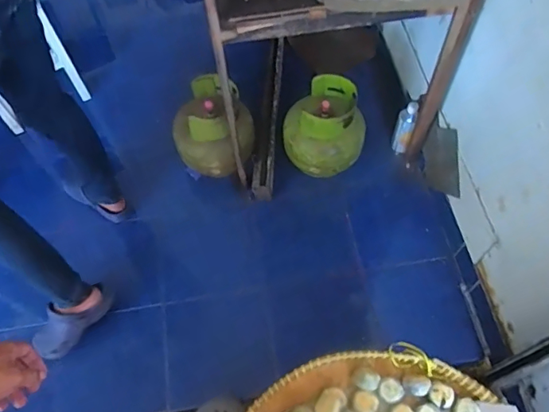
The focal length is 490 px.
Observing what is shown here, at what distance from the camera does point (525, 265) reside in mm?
1118

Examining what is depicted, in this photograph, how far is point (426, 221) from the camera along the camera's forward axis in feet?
4.924

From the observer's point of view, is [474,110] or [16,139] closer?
[474,110]

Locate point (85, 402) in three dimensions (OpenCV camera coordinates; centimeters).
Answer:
(-50.8, 52.7, 131.2)

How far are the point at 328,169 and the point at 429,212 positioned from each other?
1.102 feet

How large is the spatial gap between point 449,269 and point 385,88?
75.5 cm

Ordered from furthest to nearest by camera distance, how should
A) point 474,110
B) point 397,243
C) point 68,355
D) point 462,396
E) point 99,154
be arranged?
point 99,154
point 397,243
point 68,355
point 474,110
point 462,396

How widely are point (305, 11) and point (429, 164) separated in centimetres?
68.6

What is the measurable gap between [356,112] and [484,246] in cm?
49.4

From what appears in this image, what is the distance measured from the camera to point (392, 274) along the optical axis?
1487 mm

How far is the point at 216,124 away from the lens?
1.387 meters

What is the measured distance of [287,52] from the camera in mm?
1845

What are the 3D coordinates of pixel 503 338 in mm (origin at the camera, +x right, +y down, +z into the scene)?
(563, 326, 1205)

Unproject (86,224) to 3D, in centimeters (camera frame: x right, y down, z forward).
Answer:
(-60.6, 6.0, 157.1)

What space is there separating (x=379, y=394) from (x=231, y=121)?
2.609 ft

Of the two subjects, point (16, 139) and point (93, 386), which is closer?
point (93, 386)

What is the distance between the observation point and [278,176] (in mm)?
1573

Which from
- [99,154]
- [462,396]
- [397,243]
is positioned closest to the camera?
[462,396]

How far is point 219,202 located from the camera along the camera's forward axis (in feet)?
5.222

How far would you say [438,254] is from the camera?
141.3 centimetres

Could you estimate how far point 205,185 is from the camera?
5.302ft

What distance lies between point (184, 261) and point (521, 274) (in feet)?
3.048

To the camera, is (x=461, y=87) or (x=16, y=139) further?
(x=16, y=139)
